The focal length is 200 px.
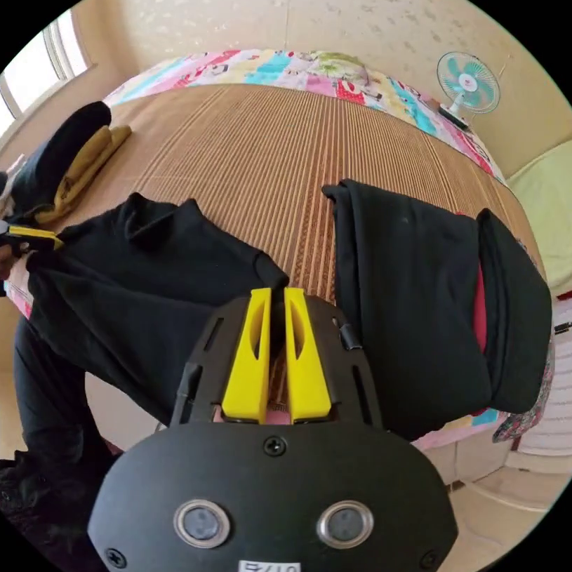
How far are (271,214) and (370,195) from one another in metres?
0.17

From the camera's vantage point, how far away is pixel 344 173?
1.197 feet

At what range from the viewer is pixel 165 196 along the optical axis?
30.7cm

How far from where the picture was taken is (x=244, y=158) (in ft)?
1.16

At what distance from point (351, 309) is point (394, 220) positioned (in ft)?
0.55

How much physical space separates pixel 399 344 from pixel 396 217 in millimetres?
199

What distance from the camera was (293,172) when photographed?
0.35 meters

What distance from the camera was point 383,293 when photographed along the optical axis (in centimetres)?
24.6

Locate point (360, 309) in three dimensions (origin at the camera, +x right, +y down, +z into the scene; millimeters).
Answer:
(96, 29, 242)

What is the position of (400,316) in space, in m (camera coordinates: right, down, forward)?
(0.156, 0.040, 0.242)

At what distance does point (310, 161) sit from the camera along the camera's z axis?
363 millimetres

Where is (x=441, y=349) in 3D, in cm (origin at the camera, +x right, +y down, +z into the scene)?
(23.4, 9.2, 23.5)

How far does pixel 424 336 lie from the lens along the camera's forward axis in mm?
240

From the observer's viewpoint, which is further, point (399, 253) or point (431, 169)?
point (431, 169)

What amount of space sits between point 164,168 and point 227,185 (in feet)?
0.54

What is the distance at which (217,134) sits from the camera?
14.62 inches

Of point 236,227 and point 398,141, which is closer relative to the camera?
point 236,227

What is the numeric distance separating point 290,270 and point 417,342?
0.21 m

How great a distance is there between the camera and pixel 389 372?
0.719ft

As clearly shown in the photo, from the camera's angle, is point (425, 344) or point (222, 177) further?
point (222, 177)

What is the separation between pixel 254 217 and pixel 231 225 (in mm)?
39
